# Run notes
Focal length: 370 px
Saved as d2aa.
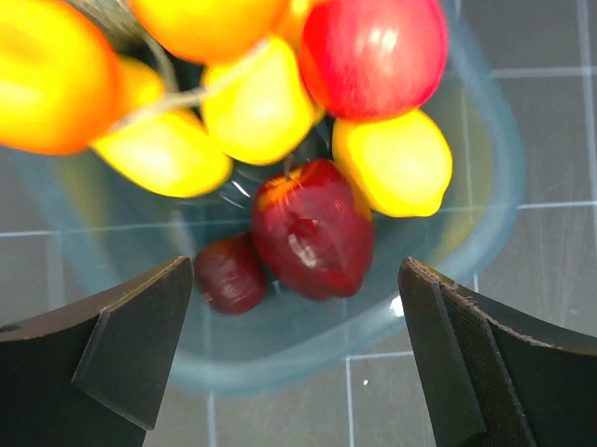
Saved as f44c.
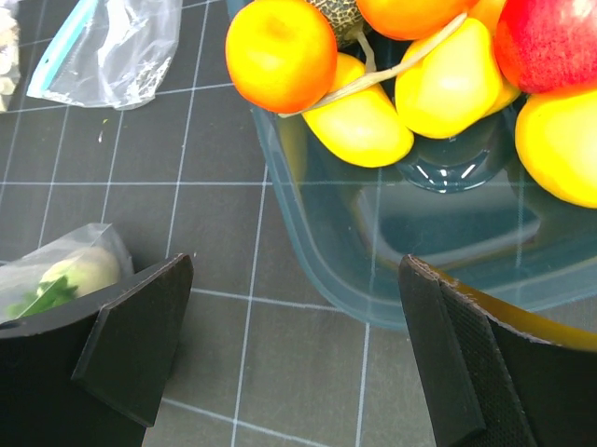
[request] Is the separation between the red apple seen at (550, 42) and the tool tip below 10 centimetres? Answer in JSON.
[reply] {"result": false}
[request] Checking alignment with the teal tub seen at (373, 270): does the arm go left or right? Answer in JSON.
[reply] {"result": "right"}
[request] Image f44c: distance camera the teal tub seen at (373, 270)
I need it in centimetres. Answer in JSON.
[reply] {"result_cm": 29.5}
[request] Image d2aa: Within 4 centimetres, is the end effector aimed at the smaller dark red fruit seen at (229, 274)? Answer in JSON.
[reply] {"result": false}
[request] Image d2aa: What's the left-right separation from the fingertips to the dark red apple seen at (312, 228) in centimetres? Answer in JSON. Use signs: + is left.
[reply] {"left_cm": -1.0}
